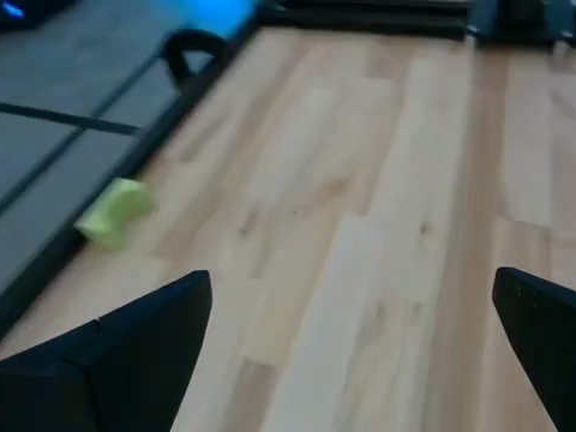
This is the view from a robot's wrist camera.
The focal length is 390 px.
> Depth reading at the surface at (195, 352), in m? Just the number.
0.098
> Depth reading at the green block located at (115, 213), in m? Just the number.
0.377
> Depth reading at the surface at (367, 219), in m? Just the number.
0.348
> Depth reading at the surface at (231, 219), in m? Just the number.
0.374
> Depth reading at the surface at (379, 311), in m? Just the number.
0.292
> Depth reading at the surface at (169, 238), in m? Just the number.
0.372
> How far is the surface at (379, 311) from the green block located at (115, 213), in m? Just the number.
0.258
> the surface at (547, 406) further from lens than the surface at (253, 253)
Write 1 for yes and 0 for no.
0
